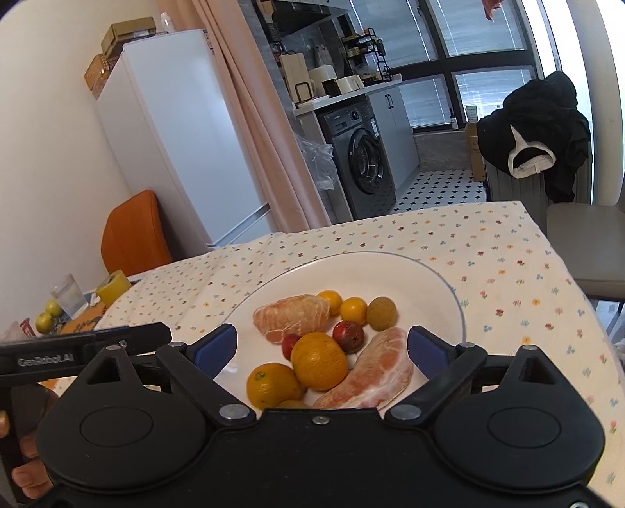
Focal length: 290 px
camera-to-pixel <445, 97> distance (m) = 2.111
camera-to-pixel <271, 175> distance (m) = 1.184
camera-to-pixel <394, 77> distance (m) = 2.167
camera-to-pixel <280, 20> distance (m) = 1.363
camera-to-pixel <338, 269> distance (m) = 0.281
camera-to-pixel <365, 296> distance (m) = 0.260
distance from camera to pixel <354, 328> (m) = 0.220
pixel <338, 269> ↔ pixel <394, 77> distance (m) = 2.563
